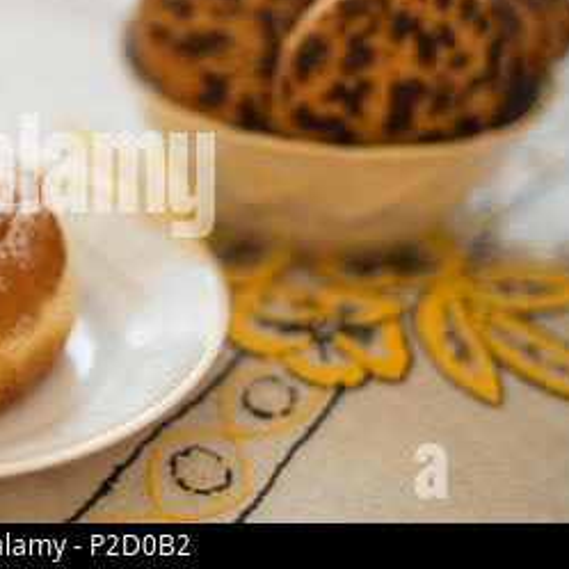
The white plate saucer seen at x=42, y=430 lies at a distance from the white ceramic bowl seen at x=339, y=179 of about 5.1 inches.
